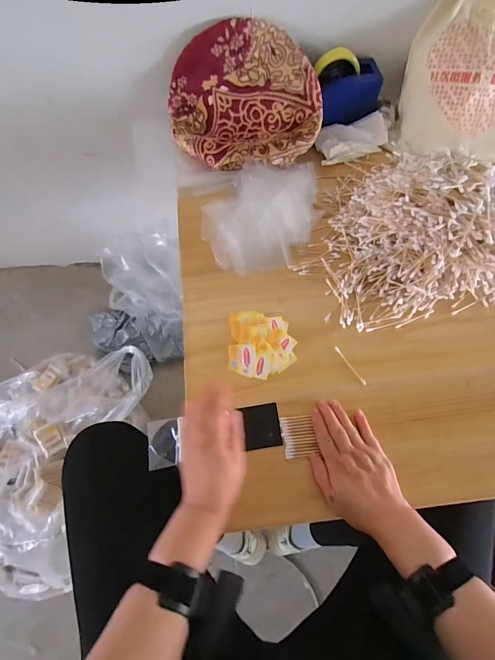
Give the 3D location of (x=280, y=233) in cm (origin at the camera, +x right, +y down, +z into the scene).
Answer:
(5.9, -17.1, 59.0)

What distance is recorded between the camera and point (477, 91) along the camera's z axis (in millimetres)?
580

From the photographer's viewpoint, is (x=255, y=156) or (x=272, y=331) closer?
(x=272, y=331)

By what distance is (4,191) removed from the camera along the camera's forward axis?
1.12 metres

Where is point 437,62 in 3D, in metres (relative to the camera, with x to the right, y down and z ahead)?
(0.332, -0.469, 0.585)

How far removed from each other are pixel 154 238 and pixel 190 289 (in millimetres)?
334

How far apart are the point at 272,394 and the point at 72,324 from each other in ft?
3.04

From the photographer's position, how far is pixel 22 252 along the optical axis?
1.17 m

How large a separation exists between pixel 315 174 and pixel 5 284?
1127 millimetres

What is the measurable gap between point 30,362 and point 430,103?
47.54 inches

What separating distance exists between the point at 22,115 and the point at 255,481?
4.426ft

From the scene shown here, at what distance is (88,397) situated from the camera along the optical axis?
2.809 ft

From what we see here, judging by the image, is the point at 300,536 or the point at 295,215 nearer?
the point at 295,215

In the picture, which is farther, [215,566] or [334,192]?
[215,566]

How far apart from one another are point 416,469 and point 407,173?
0.42m

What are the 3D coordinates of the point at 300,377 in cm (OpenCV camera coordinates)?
(8.1, 7.2, 51.4)

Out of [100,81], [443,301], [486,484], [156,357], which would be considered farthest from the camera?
[100,81]

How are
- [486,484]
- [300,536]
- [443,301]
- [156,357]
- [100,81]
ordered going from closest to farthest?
1. [486,484]
2. [443,301]
3. [300,536]
4. [156,357]
5. [100,81]

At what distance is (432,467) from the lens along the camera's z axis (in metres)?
0.49

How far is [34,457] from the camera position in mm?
804

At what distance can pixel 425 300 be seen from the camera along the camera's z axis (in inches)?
21.63

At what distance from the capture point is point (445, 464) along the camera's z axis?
49.4 centimetres

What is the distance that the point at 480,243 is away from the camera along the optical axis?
1.526ft
